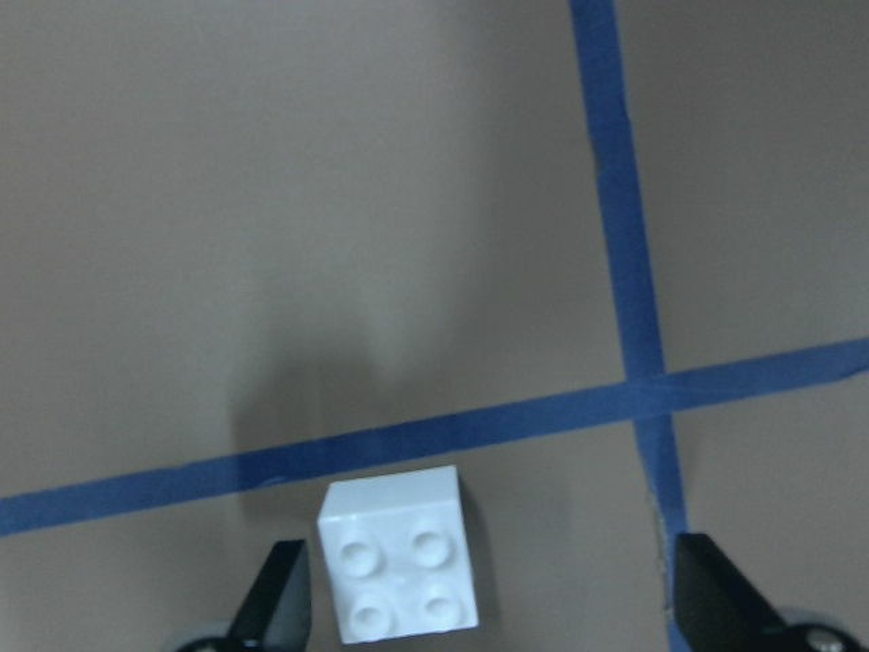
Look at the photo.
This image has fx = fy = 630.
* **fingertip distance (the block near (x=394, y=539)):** 3 cm
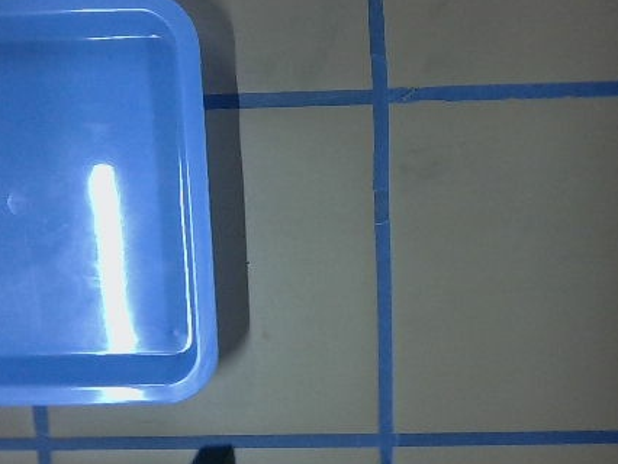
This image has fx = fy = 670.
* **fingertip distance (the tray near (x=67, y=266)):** 38 cm
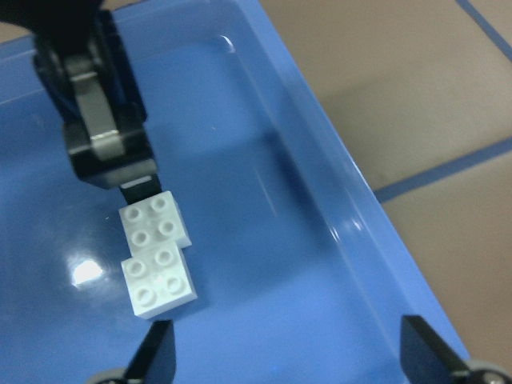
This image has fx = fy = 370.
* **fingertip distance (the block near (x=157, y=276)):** 8 cm
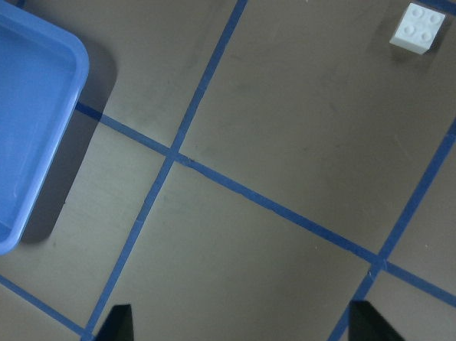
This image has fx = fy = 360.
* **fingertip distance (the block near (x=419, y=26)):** 30 cm
